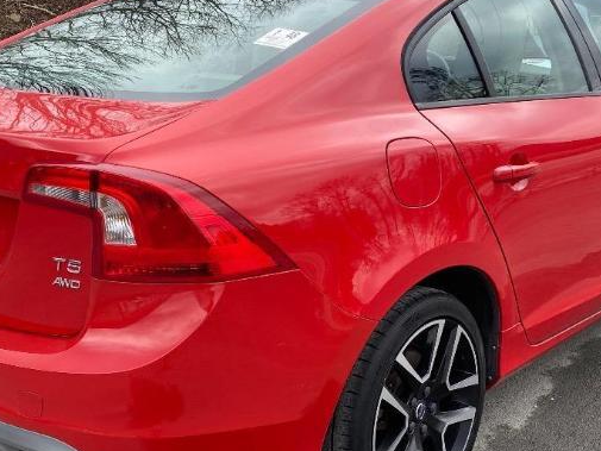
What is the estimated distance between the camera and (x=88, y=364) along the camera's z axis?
2.07 m

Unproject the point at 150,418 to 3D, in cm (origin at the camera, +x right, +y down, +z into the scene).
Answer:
(-33, 43, 207)

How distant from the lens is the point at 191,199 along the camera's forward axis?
2.05m

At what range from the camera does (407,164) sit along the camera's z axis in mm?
2490

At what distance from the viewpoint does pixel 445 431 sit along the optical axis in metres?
2.82

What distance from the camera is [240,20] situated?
2891mm

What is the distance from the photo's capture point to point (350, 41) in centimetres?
264

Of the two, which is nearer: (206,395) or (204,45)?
(206,395)

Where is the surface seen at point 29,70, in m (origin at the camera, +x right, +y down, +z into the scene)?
(-0.78, -0.44, 2.77)

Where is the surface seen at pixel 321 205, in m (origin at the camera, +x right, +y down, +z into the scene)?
(0.05, -0.05, 2.26)

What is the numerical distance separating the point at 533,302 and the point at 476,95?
71 cm

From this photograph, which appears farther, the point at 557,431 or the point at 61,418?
the point at 557,431

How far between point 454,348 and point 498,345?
0.29 metres

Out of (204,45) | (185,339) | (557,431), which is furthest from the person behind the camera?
(557,431)

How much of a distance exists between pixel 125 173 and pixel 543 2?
200cm

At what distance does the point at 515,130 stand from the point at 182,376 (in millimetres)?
1391

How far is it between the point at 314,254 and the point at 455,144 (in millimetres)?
653

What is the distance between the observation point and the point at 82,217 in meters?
2.06

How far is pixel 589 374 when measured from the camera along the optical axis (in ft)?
12.6

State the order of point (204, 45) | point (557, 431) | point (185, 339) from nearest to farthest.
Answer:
point (185, 339) < point (204, 45) < point (557, 431)

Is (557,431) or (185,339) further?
(557,431)

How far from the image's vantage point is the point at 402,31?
275 cm

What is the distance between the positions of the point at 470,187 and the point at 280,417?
0.89 metres
